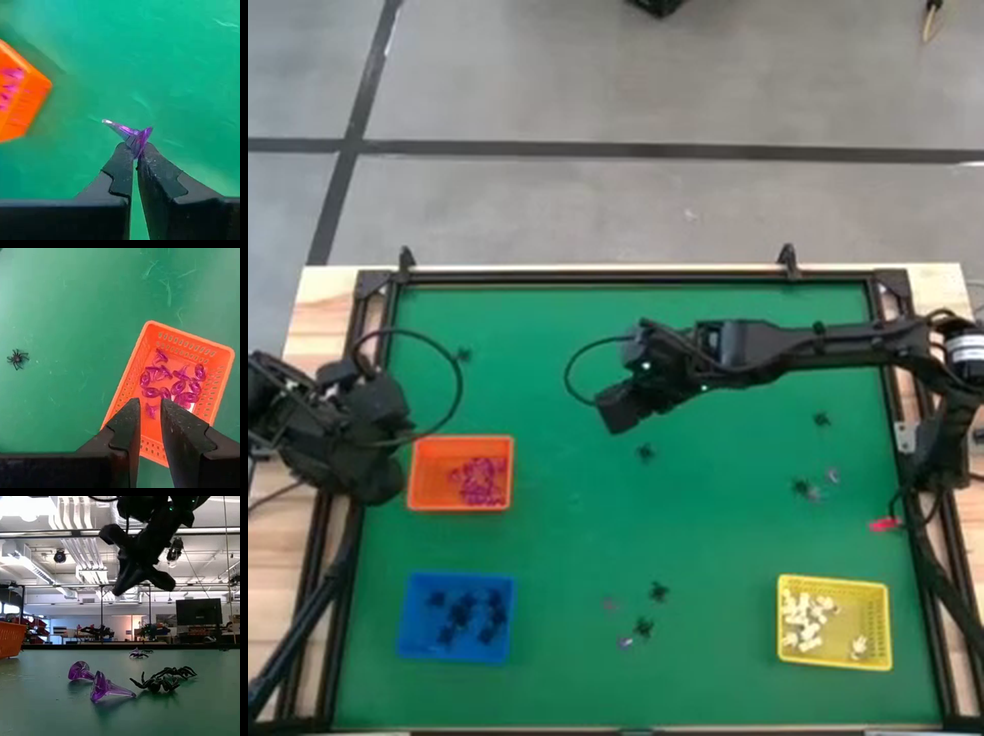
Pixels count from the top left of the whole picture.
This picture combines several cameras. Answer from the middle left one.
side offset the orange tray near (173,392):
4.7 cm right
